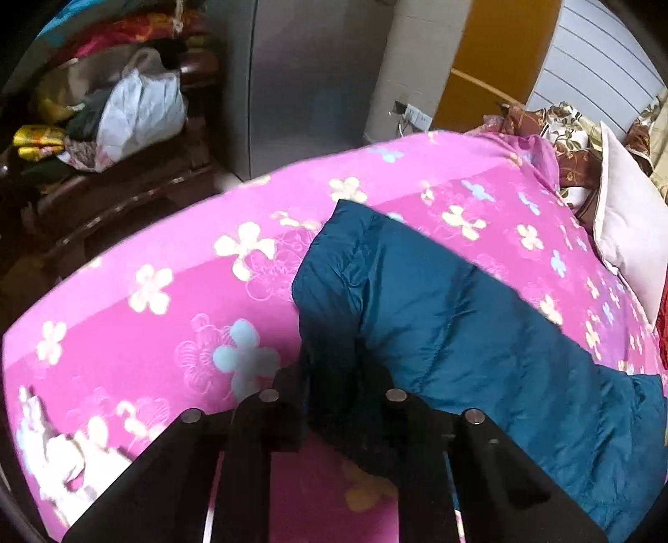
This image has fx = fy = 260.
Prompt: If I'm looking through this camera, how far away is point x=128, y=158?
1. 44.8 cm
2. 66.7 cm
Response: 1. 44.8 cm

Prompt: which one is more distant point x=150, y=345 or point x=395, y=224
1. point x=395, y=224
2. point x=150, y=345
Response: 1. point x=395, y=224

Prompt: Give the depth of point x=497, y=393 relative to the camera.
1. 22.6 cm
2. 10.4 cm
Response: 2. 10.4 cm

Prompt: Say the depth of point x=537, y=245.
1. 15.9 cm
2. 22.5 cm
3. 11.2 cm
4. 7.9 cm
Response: 2. 22.5 cm

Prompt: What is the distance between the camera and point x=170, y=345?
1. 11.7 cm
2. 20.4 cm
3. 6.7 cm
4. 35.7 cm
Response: 1. 11.7 cm

